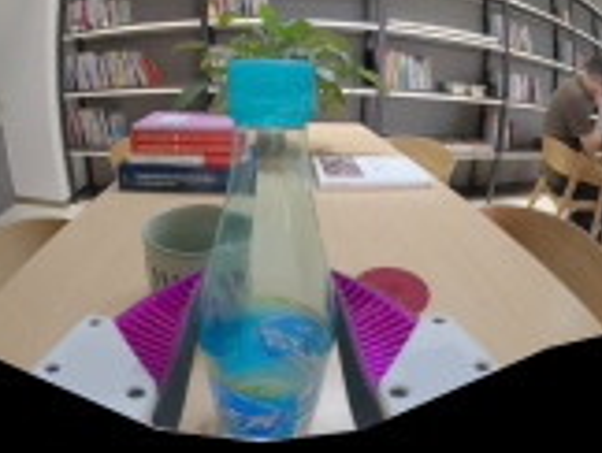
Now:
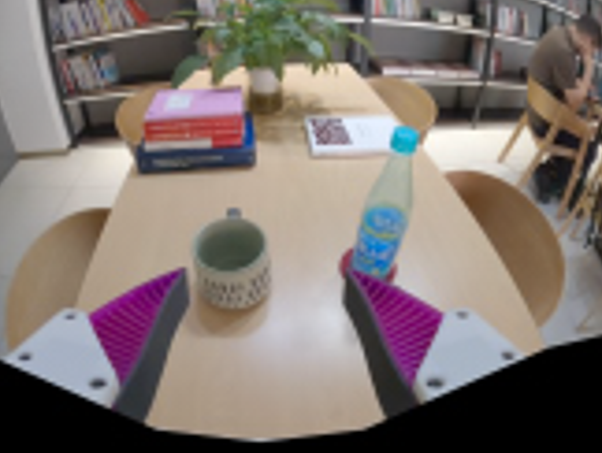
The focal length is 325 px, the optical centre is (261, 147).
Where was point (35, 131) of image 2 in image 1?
[36, 177]
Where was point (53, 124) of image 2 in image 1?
[56, 173]
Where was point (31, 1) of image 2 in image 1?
[50, 43]
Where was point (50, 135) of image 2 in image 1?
[51, 184]
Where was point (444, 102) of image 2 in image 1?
[458, 179]
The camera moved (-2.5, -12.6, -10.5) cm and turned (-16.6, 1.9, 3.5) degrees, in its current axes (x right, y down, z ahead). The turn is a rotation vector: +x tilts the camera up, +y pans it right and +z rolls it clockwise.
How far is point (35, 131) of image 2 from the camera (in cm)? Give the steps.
Match in image 1: (36, 177)
Lens distortion: too large to triangulate
Depth by eye ≈ 209.1 cm
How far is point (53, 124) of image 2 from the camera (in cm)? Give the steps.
Match in image 1: (56, 173)
Lens distortion: too large to triangulate
Depth by eye ≈ 207.4 cm
